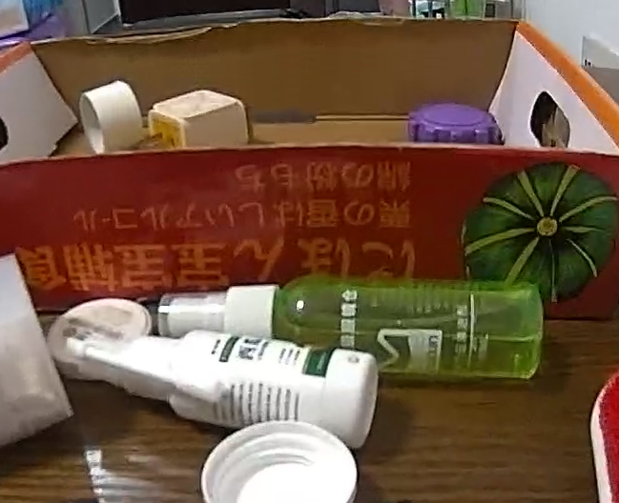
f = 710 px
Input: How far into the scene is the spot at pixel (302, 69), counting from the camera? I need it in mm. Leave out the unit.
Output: 447
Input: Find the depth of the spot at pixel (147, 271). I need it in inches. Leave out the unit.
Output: 10.4
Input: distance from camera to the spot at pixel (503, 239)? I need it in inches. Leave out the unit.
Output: 9.8
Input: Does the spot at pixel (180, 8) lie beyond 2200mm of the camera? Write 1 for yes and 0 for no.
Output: 1
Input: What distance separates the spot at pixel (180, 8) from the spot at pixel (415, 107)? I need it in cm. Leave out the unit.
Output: 446.5
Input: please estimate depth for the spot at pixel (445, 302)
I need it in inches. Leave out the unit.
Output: 8.9
